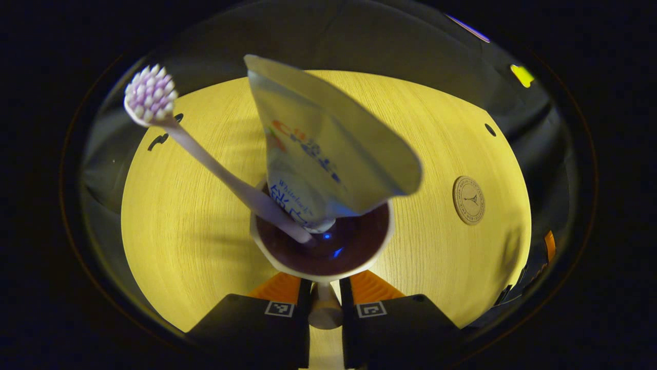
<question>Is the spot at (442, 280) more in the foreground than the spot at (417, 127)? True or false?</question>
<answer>True</answer>
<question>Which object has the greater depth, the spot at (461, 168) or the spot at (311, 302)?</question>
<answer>The spot at (461, 168)</answer>
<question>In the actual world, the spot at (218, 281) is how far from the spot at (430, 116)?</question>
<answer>~15.4 inches</answer>
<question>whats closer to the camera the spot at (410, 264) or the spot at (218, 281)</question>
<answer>The spot at (218, 281)</answer>
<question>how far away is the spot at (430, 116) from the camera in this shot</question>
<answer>~8.5 inches</answer>
